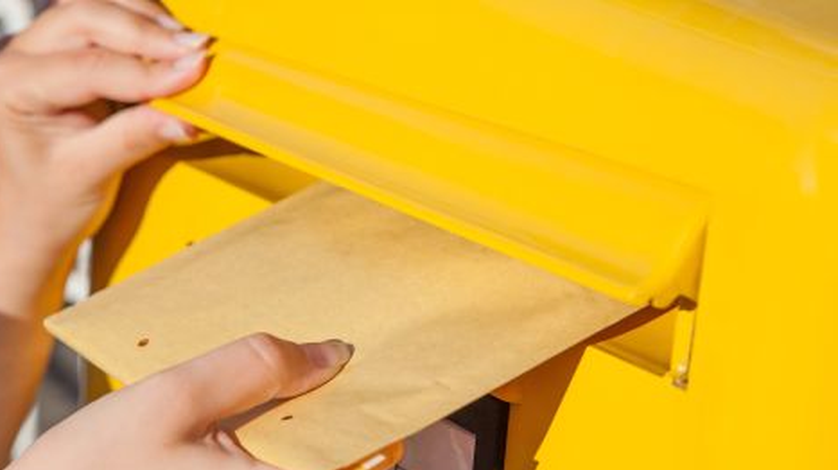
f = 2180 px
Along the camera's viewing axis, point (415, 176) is 869 mm out.
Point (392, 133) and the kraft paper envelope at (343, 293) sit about 69 mm from each other.
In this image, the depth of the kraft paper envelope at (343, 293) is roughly 900 mm.
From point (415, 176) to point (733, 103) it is 147 mm.
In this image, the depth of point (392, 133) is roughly 883 mm.
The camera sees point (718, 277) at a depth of 783 mm.
